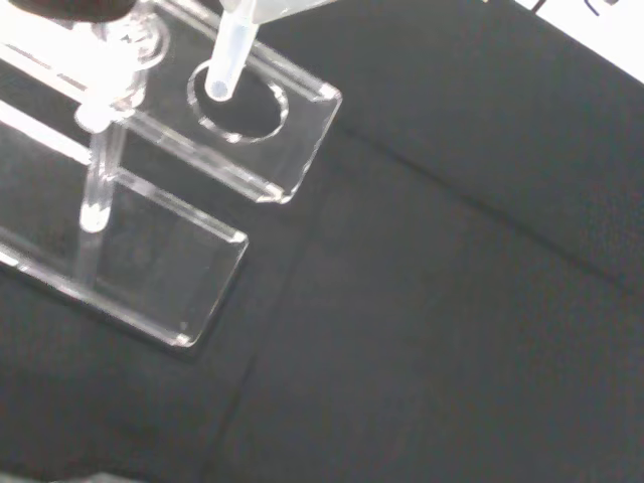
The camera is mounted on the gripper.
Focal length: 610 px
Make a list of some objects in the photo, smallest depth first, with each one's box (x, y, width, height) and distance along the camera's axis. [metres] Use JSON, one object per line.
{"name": "clear acrylic funnel stand", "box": [0, 0, 341, 203], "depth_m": 0.277}
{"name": "clear acrylic funnel stand", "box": [0, 2, 248, 345], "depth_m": 0.420}

